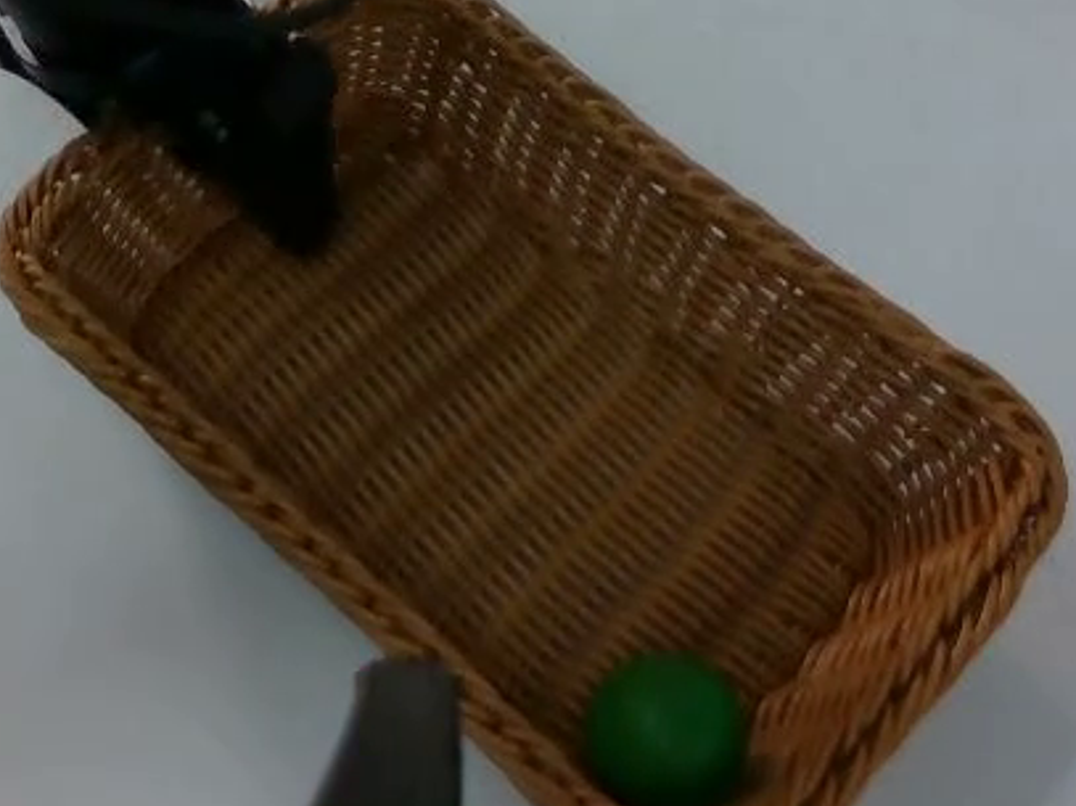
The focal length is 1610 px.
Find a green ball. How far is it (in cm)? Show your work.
Pixel: (670, 730)
Endpoints: (585, 738), (746, 738)
Size in the image = 746 − 585 = 161 px
Actual size ≈ 4.3 cm
Distance = focal length × actual size ÷ size in the image = 1610 × 4.3 ÷ 161 = 43.0 cm
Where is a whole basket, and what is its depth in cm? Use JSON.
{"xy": [519, 424], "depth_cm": 52.7}
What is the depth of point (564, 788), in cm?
41.1
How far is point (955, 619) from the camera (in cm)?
44.4
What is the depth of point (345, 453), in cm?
51.9
